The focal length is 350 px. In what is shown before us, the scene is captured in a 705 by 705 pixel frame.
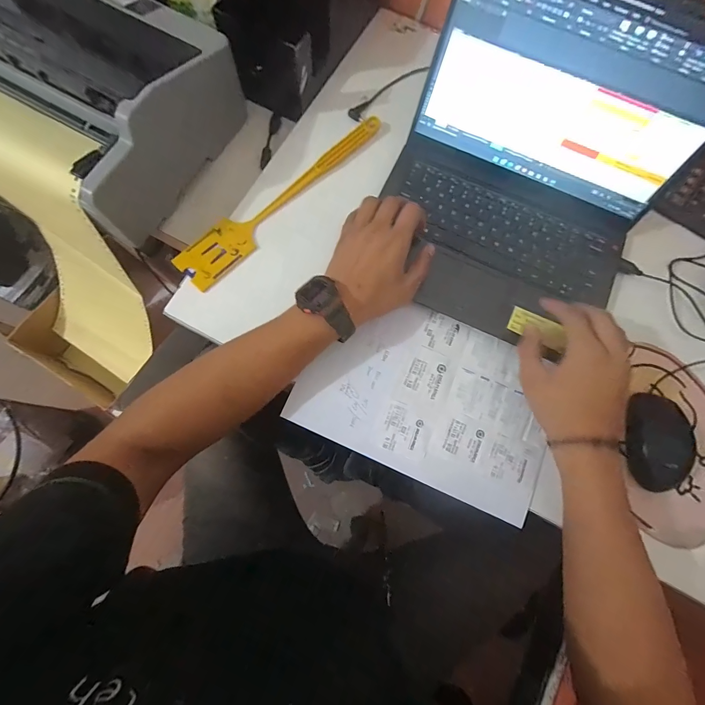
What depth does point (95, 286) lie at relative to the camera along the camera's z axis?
2.530ft

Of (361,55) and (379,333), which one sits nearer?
(379,333)

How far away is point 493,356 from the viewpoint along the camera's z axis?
43.1cm

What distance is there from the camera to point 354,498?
106.9 centimetres

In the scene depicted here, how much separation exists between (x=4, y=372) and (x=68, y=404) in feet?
0.684

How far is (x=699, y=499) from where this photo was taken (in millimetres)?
386

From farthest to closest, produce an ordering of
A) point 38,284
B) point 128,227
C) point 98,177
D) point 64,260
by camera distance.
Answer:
point 38,284, point 64,260, point 128,227, point 98,177

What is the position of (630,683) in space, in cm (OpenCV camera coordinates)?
(22.1, 26.3, 27.7)

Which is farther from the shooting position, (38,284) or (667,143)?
(38,284)

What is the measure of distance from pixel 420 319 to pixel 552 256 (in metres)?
0.190

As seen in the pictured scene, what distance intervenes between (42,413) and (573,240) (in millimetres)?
1294

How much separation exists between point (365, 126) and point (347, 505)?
3.192 feet

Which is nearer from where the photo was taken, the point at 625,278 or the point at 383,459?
the point at 383,459

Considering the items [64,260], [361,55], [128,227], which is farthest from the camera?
[64,260]

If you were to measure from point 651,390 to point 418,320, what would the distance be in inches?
11.49

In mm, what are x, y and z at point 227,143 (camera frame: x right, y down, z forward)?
(-178, -298, 498)

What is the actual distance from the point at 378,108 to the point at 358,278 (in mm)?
309

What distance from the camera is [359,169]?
0.491 metres

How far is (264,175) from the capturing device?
477 mm

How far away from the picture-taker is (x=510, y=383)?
1.389ft

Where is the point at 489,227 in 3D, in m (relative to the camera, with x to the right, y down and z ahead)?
(0.180, -0.163, 0.457)

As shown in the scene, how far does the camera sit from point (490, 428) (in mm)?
409

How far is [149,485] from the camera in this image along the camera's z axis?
35.0 cm
